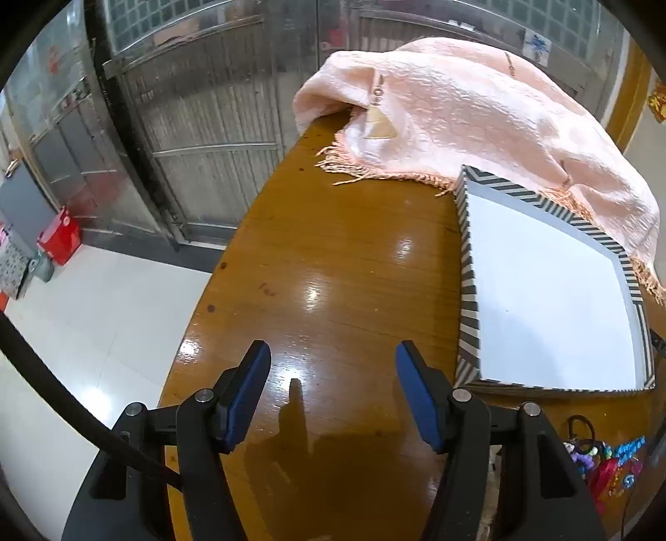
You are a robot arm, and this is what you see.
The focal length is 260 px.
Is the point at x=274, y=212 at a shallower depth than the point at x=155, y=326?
Yep
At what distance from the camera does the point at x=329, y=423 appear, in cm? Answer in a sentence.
It's about 14.7cm away.
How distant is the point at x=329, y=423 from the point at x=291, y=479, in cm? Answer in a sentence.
I'd say 4.8cm.
